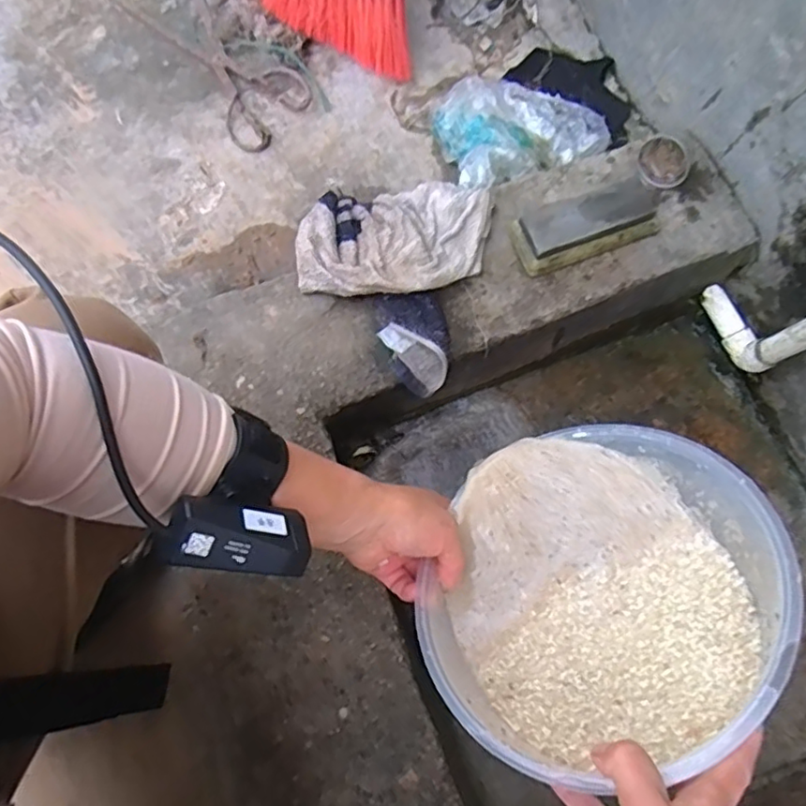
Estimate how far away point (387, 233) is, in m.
0.556
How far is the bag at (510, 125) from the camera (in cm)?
68.2
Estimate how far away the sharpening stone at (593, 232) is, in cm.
57.5
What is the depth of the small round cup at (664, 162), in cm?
59.1
